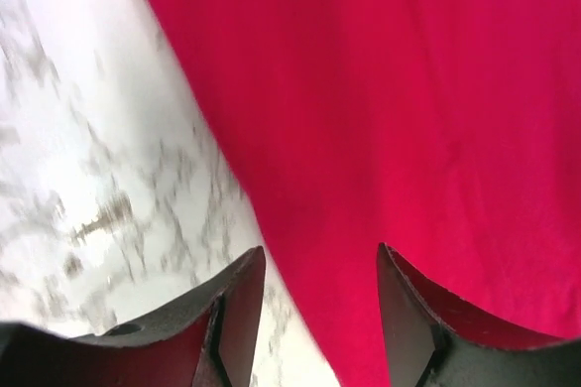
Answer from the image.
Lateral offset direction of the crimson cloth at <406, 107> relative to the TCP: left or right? right
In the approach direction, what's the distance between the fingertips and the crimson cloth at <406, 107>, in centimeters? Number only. 7.0
